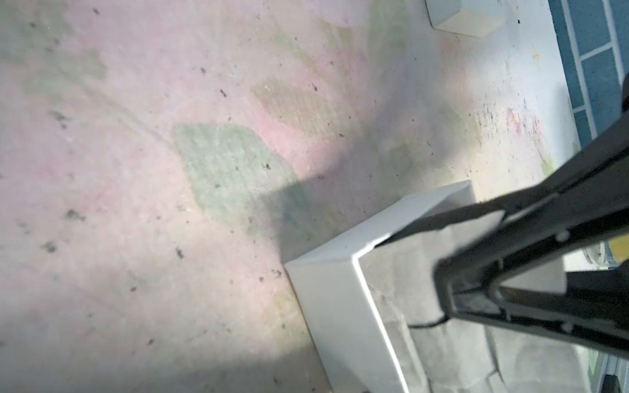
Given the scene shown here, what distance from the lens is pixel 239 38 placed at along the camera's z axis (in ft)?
0.342

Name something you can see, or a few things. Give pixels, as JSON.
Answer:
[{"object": "necklace", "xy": [423, 325]}]

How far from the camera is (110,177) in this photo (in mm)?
77

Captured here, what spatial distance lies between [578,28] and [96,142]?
569 millimetres

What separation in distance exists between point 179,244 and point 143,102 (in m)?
0.035

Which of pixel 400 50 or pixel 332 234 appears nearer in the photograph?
pixel 332 234

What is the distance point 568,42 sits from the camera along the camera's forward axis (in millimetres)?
422

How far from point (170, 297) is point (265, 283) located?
2.5 cm

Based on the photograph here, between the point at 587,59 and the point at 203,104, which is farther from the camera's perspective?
the point at 587,59

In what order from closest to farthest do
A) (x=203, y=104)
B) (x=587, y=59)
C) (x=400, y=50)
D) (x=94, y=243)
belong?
(x=94, y=243)
(x=203, y=104)
(x=400, y=50)
(x=587, y=59)

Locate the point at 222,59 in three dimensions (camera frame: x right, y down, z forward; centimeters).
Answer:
(-2.7, -3.8, 9.9)

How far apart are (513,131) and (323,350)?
0.778 ft

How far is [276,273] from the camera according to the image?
95 mm

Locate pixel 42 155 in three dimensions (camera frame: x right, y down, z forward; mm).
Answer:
(-57, -8, 71)

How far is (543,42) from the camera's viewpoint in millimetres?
339

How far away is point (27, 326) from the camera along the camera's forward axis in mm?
64

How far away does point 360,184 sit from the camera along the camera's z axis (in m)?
0.124

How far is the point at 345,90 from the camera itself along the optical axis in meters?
0.129
